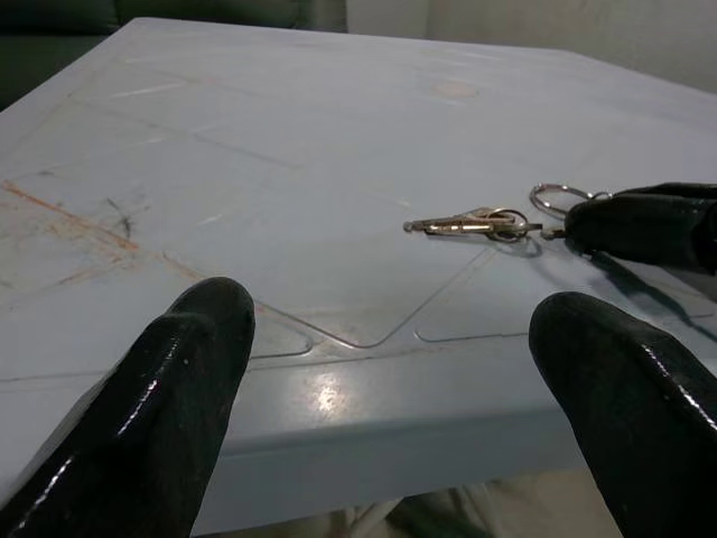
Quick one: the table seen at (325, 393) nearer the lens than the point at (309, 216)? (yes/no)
yes
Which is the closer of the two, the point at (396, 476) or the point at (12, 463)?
The nearer one is the point at (12, 463).
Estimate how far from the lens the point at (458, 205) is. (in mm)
Approximately 258 mm.
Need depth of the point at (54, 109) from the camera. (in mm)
That's 339 mm.
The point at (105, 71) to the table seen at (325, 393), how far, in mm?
I get 455 mm.
